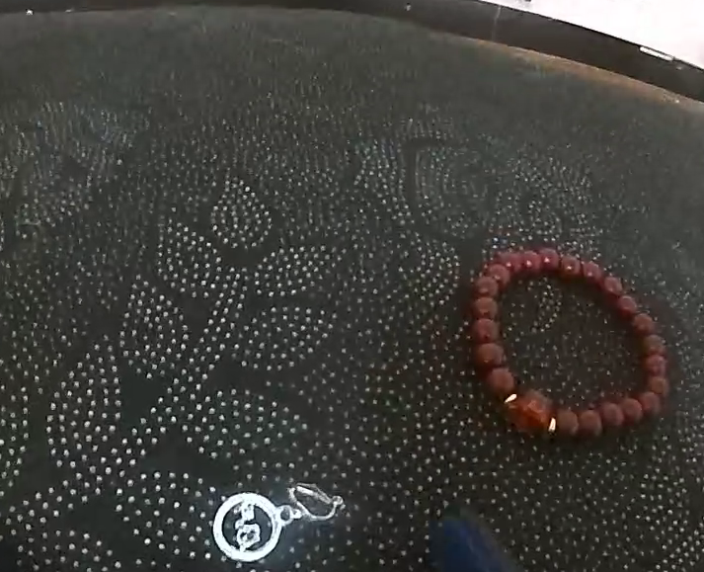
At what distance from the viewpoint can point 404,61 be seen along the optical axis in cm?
26.3

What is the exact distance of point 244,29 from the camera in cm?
26.4

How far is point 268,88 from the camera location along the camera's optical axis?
225 mm

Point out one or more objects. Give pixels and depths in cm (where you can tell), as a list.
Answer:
- clasp (252,526): 11.2 cm
- dark patterned cloth (153,269): 15.2 cm
- red bead bracelet (568,348)

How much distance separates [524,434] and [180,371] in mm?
84

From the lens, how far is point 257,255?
0.533 ft

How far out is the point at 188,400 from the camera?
0.128 metres

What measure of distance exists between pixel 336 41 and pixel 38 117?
0.138 metres

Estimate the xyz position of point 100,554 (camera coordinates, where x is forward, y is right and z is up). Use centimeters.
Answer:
(10.1, -4.7, -5.2)

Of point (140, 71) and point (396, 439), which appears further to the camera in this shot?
point (140, 71)

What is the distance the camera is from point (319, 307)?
0.504ft

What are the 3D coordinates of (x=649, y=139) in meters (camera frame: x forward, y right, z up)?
(0.267, 0.150, 0.073)

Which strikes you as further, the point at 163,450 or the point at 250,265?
the point at 250,265

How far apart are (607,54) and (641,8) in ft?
0.571

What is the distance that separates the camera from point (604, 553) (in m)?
0.122

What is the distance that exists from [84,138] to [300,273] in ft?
0.307

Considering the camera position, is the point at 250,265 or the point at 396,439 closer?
the point at 396,439

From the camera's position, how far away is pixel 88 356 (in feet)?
0.429
